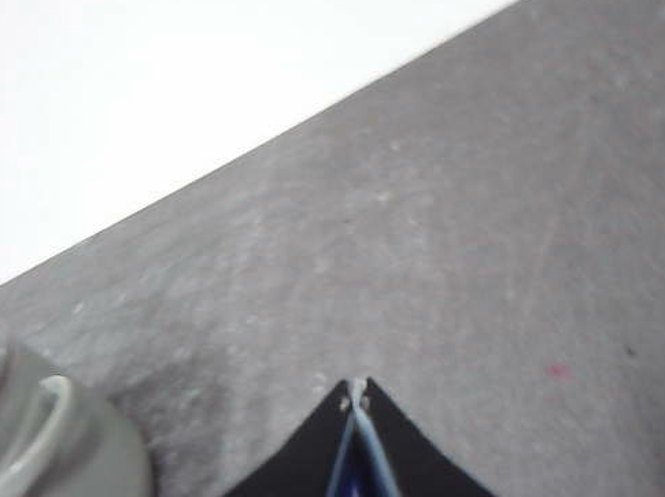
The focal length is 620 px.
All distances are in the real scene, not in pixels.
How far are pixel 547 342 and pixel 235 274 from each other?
0.332 metres

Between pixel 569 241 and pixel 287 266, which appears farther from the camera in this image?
pixel 287 266

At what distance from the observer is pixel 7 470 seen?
11.89 inches

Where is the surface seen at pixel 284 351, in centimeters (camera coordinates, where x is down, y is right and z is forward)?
(7.6, -3.5, 45.5)

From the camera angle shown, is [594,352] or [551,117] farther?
[551,117]

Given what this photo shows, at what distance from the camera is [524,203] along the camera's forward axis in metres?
0.429

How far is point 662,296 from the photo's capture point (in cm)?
31.2

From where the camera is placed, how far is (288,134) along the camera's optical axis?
78.6 centimetres

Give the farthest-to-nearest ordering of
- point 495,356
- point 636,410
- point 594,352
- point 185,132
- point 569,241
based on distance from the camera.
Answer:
point 185,132 > point 569,241 > point 495,356 > point 594,352 > point 636,410

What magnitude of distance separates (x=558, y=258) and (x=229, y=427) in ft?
0.806

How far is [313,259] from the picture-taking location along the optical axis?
53.1cm

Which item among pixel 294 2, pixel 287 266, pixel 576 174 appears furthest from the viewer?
pixel 294 2

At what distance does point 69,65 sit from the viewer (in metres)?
0.773

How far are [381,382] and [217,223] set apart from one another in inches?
14.76

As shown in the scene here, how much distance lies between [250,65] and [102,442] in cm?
52.2

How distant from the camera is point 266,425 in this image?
1.335 feet

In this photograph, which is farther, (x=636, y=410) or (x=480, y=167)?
(x=480, y=167)

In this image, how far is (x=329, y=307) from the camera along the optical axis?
1.526ft

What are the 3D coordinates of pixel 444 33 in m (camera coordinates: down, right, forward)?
(-0.252, 0.132, 0.734)

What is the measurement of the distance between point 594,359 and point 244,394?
0.243 m

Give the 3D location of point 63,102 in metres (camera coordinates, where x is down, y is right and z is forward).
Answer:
(-0.183, -0.336, 0.801)

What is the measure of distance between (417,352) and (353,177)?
265 millimetres

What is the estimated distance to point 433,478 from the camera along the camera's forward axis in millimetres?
86
